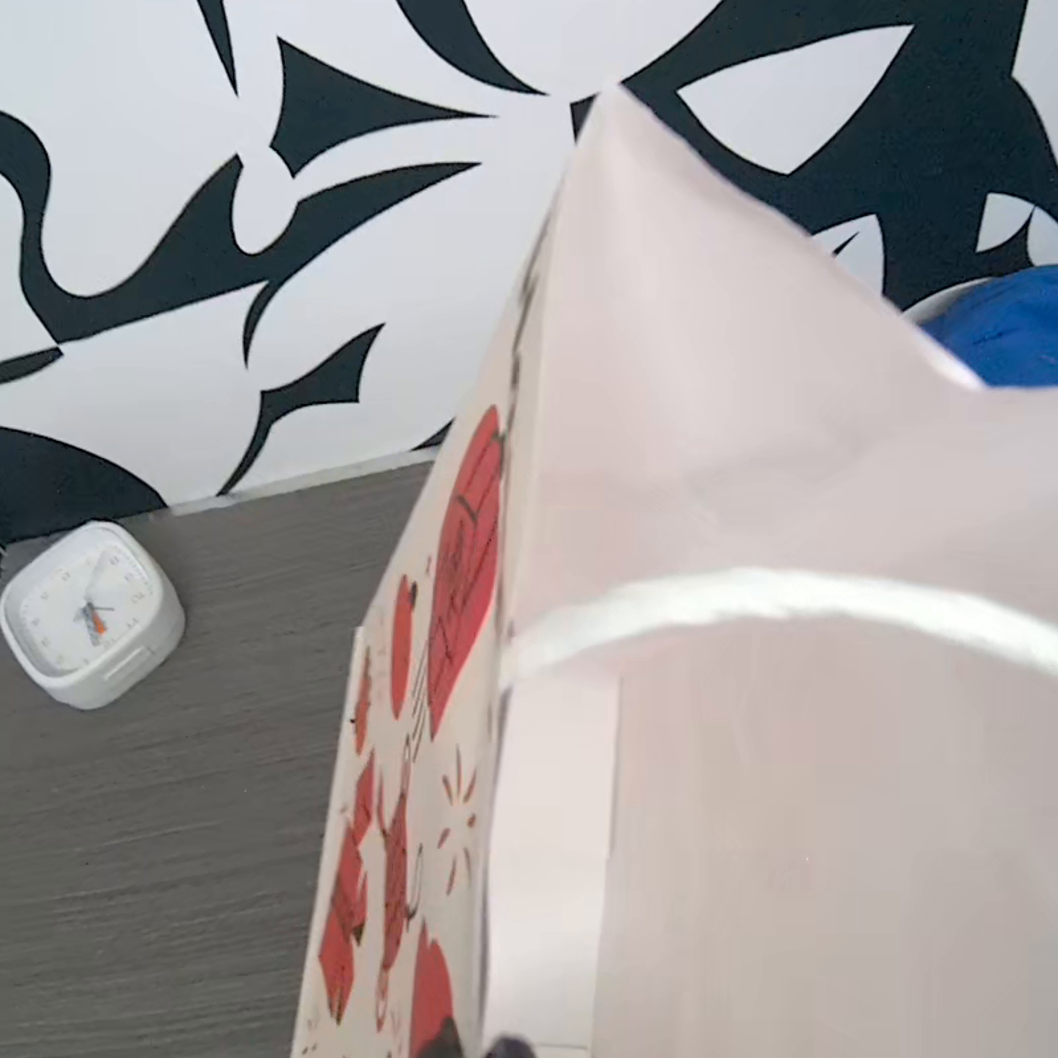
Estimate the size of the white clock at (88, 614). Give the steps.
Actual size ~ 10.0 cm
Edges: (41, 553), (138, 680)
Size in the image = sqrt((138 - 41)**2 + (680 - 553)**2) = 160 px
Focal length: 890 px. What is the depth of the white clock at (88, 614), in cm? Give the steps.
Depth = focal length * actual size / size in the image = 890 * 10.0 / 160 = 55.6 cm
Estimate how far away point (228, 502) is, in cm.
65.0
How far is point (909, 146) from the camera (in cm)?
49.7
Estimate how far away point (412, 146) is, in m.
0.480
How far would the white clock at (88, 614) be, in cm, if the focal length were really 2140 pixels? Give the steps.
Depth = focal length * actual size / size in the image = 2140 * 10.0 / 160 = 133.8 cm
